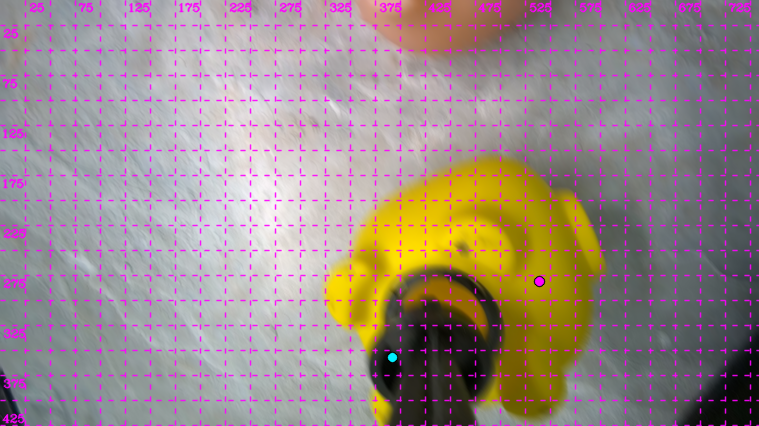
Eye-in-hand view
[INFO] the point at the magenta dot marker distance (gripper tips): 5.1 cm
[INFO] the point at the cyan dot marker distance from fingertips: 1.1 cm
